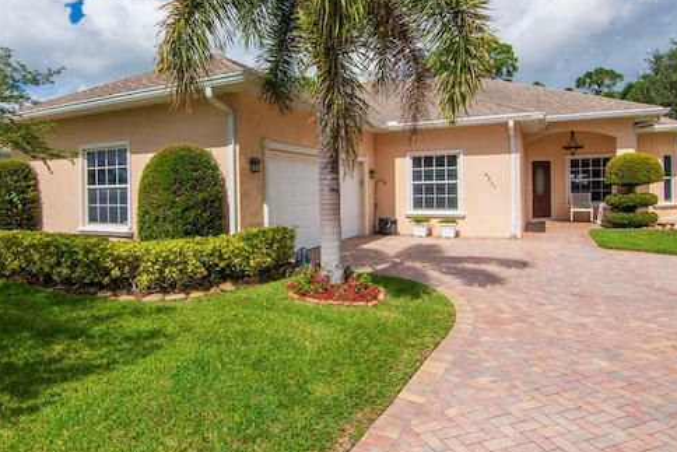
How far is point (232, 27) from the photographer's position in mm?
6201

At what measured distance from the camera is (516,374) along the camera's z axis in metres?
4.26

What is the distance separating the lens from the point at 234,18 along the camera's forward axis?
6.15 meters

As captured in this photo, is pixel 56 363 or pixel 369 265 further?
pixel 369 265

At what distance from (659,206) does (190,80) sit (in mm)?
17594

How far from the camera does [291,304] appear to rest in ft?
19.2

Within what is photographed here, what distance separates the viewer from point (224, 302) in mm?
5963

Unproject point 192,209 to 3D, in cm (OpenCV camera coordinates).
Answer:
(-270, -31, 748)

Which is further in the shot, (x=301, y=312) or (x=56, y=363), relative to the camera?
(x=301, y=312)

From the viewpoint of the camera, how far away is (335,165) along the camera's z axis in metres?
6.31

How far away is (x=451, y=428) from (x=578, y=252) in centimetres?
910

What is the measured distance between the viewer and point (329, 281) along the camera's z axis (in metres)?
6.44

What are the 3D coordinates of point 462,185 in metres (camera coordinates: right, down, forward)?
(3.92, -1.33, 13.59)

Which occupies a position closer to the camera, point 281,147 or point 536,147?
point 281,147

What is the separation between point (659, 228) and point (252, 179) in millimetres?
13681

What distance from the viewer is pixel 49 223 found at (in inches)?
407

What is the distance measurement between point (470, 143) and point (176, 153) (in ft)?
30.7

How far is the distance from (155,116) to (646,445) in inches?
361

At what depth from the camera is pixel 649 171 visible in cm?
1373

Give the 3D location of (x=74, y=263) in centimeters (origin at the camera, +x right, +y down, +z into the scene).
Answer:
(-441, 63, 671)

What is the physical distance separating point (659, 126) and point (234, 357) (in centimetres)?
1810

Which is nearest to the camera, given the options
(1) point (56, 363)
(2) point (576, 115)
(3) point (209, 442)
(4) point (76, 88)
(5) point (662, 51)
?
(3) point (209, 442)

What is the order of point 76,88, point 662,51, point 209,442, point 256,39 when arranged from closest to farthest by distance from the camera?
1. point 209,442
2. point 256,39
3. point 76,88
4. point 662,51
